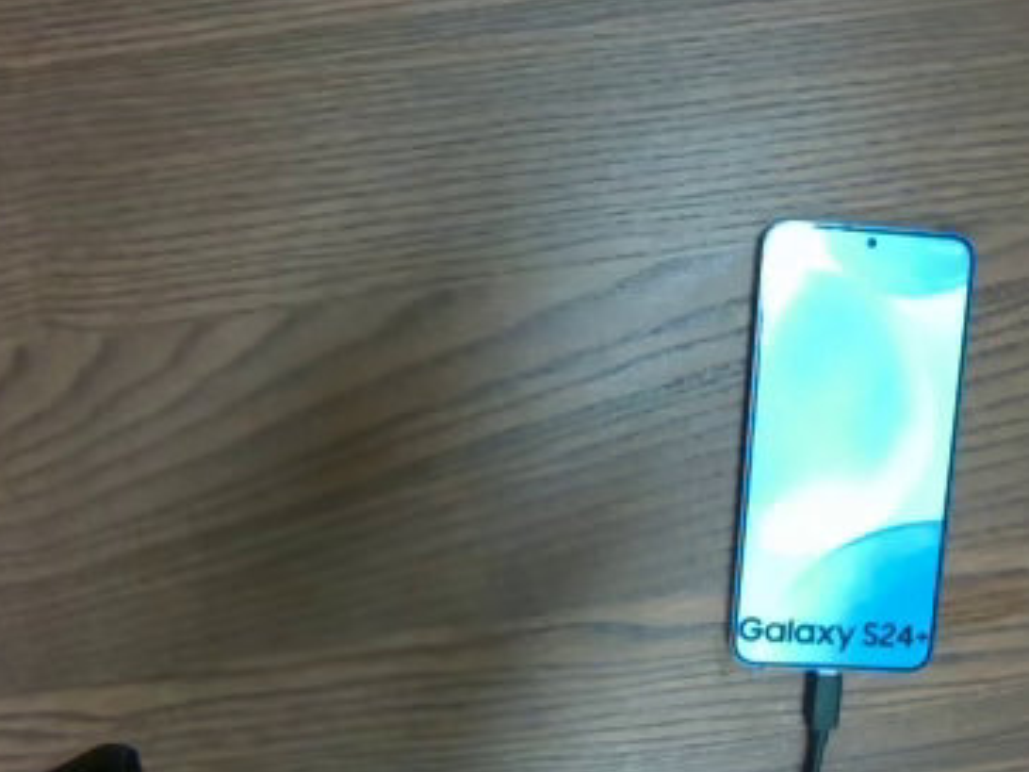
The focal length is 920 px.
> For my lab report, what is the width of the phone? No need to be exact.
For the phone, the width is 3 inches.
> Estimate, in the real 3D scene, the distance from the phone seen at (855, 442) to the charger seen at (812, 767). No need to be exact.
The charger lies at a distance from the phone of about 5 inches.
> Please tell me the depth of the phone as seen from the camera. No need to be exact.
The phone is at a depth of 13 inches.
